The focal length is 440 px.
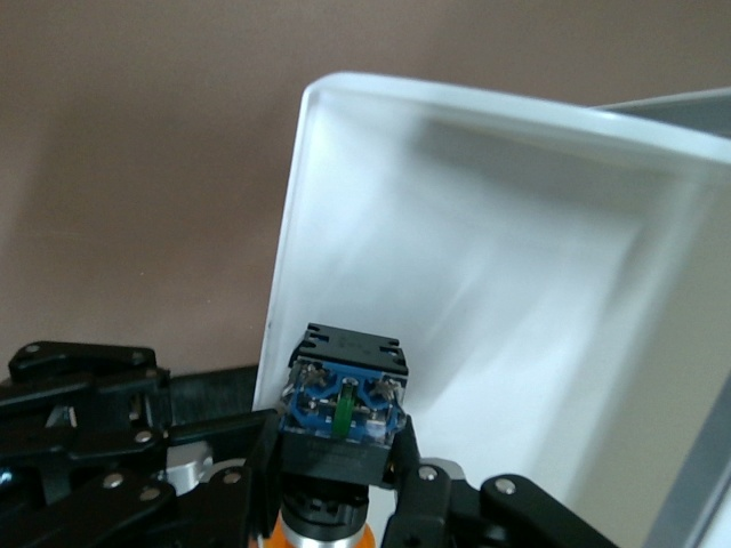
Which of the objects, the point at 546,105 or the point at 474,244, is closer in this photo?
the point at 546,105

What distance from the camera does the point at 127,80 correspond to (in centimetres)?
31.9

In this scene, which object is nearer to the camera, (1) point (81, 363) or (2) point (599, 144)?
(2) point (599, 144)

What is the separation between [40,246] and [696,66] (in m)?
0.553

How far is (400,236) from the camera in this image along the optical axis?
0.160 m

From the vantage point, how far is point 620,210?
159 mm

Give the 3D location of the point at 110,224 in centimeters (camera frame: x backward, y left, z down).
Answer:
(-34.7, 20.4, -4.1)

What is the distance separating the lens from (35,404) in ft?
0.481

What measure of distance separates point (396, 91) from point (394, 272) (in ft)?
0.207

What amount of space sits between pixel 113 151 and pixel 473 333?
306mm

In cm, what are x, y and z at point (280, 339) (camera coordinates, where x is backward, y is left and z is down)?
(-16.2, 3.2, 2.3)

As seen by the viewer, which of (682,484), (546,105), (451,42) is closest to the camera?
(546,105)

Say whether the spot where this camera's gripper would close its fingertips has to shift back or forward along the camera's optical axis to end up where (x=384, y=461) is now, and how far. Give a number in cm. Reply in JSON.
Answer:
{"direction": "back", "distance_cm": 3.9}

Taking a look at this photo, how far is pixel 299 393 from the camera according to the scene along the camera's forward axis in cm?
12.9

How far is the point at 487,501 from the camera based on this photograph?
105 millimetres

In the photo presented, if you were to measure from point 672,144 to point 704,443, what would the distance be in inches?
4.02

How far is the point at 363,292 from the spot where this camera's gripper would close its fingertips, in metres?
0.054

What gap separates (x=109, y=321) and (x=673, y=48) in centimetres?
51.9

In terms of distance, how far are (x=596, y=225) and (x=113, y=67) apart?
0.335 metres

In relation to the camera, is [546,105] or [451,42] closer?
[546,105]

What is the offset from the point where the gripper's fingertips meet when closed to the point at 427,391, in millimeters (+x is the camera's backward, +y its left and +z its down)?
(-16, -35, -13)

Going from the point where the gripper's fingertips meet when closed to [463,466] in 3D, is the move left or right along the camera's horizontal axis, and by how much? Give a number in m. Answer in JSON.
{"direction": "right", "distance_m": 0.052}

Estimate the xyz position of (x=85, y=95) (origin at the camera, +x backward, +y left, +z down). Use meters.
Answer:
(-0.318, 0.206, -0.131)

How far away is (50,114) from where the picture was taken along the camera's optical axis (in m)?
0.319

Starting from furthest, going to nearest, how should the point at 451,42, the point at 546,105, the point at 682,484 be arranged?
the point at 451,42, the point at 682,484, the point at 546,105

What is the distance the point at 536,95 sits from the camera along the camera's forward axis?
355mm

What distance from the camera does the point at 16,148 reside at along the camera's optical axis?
0.324 meters
